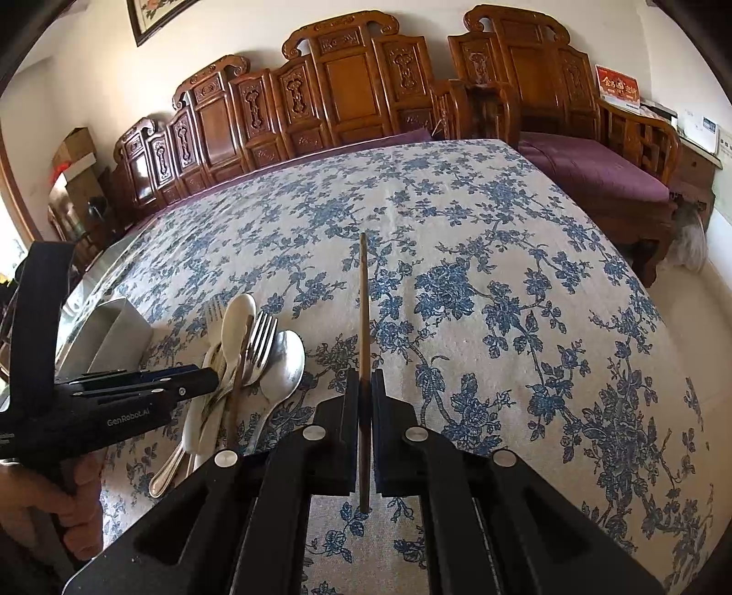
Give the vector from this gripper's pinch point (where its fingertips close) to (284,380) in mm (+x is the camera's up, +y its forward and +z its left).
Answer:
(-13, 55, 56)

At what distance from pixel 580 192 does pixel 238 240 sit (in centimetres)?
78.9

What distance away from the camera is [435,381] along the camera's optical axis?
0.540 ft

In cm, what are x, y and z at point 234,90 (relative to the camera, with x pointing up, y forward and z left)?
(106.0, 94.9, 63.0)

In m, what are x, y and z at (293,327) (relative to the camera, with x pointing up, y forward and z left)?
(-0.015, 0.223, 0.057)

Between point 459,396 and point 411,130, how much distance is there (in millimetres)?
1171

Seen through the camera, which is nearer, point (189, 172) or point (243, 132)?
point (243, 132)

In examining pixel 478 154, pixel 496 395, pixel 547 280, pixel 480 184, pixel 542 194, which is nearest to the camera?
pixel 496 395

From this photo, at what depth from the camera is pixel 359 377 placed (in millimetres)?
116

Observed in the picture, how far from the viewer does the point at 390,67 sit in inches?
33.24

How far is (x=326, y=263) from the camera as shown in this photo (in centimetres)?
27.4

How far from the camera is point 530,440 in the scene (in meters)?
0.123

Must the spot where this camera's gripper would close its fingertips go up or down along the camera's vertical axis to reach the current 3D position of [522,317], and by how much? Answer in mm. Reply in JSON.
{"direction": "up", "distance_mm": 30}

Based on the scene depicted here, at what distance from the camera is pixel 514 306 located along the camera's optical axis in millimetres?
188

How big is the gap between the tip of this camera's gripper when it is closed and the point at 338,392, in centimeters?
5.3

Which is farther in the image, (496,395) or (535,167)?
(535,167)

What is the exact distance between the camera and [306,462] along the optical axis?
6.8 cm

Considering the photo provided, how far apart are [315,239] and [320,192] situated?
0.144 meters

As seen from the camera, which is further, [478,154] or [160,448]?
[478,154]

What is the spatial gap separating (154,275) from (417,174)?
456mm

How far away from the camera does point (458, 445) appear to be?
0.440 ft

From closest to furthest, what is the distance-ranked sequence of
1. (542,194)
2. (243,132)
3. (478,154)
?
(542,194), (478,154), (243,132)

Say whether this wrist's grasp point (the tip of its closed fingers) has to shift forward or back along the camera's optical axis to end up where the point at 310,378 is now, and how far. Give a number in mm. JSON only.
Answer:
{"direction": "forward", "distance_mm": 57}

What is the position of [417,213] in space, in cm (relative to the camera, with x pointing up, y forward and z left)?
(11.0, 30.6, -6.1)

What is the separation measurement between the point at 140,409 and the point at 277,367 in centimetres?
10.7

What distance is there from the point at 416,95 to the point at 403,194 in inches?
36.67

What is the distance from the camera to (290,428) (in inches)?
6.42
